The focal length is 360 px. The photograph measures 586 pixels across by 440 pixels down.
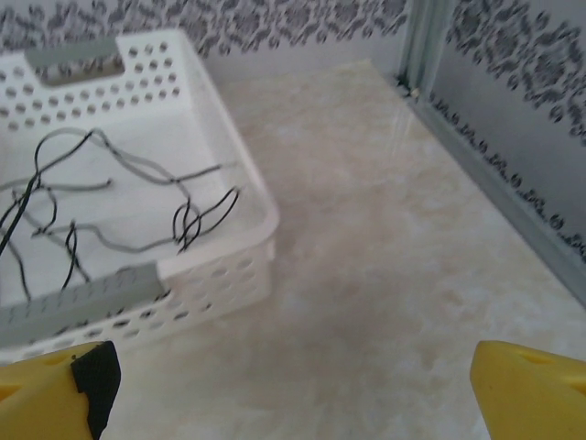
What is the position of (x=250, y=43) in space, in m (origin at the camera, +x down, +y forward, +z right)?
(-0.214, 0.426, -0.051)

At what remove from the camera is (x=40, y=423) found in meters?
0.068

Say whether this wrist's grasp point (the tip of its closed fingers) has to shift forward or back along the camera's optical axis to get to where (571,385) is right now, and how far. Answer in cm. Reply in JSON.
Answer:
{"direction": "back", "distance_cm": 2.6}

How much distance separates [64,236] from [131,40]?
0.654 ft

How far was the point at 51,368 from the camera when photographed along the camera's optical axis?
0.076m

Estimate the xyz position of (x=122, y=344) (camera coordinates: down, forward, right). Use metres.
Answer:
(0.071, 0.211, -0.101)

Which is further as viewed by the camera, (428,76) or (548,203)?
(428,76)

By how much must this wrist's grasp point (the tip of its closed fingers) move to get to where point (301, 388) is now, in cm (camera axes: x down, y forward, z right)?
(6.0, 11.4, 0.4)

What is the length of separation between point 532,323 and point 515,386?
190mm

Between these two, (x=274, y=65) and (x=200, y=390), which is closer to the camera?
(x=200, y=390)

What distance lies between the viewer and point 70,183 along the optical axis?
1.064 ft

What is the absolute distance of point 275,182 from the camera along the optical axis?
0.325 metres

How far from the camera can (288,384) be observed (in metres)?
0.209

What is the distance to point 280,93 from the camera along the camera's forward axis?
1.413 feet

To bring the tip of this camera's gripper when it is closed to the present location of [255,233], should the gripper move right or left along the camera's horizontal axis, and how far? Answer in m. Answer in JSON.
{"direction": "left", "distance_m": 0.019}

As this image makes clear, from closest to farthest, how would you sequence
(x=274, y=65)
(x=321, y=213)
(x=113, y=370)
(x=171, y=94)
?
(x=113, y=370), (x=321, y=213), (x=171, y=94), (x=274, y=65)

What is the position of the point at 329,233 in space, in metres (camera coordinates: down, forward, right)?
(0.007, 0.285, 0.028)

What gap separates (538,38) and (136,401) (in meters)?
0.422

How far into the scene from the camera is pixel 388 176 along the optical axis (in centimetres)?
32.7

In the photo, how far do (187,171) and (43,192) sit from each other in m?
0.127

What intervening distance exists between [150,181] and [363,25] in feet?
1.051

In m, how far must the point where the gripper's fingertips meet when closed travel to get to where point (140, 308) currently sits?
0.124

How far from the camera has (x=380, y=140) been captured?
36.4 cm

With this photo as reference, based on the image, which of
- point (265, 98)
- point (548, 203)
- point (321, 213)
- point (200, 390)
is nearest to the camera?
point (200, 390)

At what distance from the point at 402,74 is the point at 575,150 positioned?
251mm

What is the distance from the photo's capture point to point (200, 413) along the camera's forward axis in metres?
0.199

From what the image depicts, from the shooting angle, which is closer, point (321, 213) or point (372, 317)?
point (372, 317)
